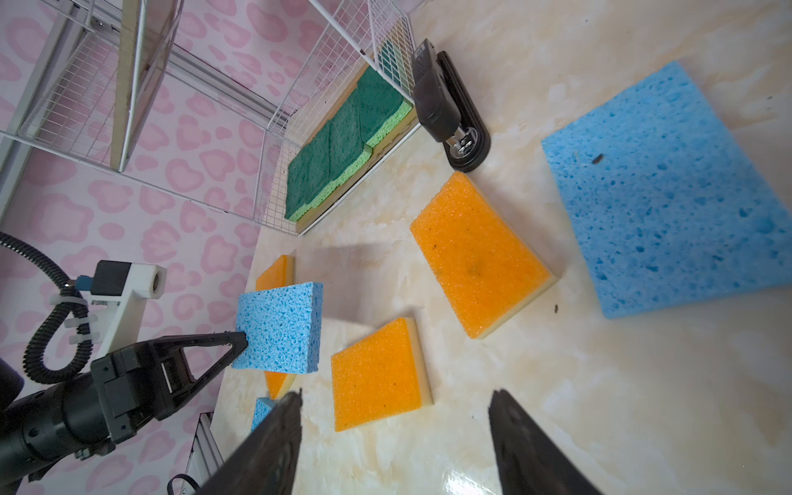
Which border of the frame, left or right, lies nearest the blue sponge at pixel (683, 222)?
a. left
b. right
b
Of right or left, which half of the picture lacks the blue sponge at pixel (683, 222)?
a. right
b. left
b
